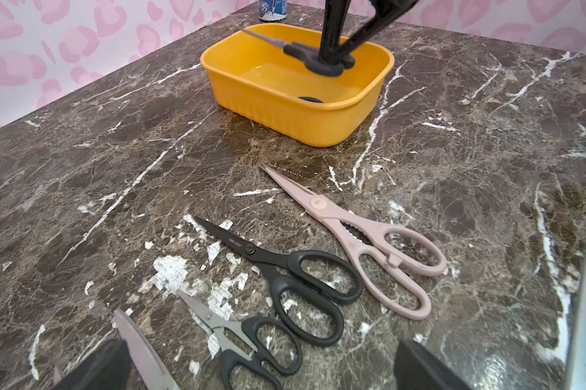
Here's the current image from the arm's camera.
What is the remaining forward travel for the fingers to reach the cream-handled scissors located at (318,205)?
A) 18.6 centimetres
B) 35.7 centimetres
A
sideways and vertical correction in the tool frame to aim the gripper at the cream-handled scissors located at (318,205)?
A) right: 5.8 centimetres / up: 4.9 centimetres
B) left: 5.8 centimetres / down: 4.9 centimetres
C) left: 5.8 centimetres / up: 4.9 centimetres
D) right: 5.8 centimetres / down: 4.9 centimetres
D
